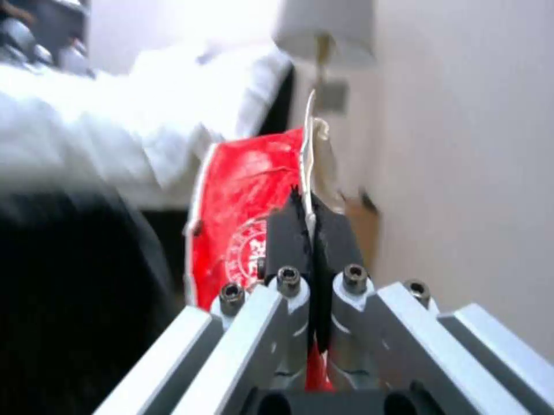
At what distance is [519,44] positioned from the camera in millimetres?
759

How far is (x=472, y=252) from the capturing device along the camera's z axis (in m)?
0.82

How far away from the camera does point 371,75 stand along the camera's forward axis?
107.2 centimetres

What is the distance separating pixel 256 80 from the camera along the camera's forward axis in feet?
4.12

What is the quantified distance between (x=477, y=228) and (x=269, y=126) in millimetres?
863

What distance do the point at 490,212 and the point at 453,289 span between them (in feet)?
0.64

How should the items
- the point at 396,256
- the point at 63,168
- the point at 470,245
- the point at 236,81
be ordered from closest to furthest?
the point at 63,168, the point at 470,245, the point at 396,256, the point at 236,81

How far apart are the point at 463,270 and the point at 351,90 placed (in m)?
0.64

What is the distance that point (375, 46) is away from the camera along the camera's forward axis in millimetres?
1064

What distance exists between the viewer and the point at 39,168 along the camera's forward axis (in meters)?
0.67

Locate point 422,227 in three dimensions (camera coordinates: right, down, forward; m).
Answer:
(0.474, 0.048, 0.921)

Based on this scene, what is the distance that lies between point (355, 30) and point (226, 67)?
67.3 centimetres

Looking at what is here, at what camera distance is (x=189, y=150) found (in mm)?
825

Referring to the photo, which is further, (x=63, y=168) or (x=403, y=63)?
(x=403, y=63)

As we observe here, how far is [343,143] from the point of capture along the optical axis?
1.15 m

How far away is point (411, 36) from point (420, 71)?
0.10 metres

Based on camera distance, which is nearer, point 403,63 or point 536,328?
point 536,328

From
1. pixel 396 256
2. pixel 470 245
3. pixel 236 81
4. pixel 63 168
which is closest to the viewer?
pixel 63 168

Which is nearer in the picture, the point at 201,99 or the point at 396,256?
the point at 396,256

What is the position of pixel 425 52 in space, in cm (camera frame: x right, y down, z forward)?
(49.0, -38.7, 93.3)

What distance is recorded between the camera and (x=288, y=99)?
1346mm

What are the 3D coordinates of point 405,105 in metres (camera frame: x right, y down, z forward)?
(0.444, -0.268, 0.977)

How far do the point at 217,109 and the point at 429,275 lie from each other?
917 mm
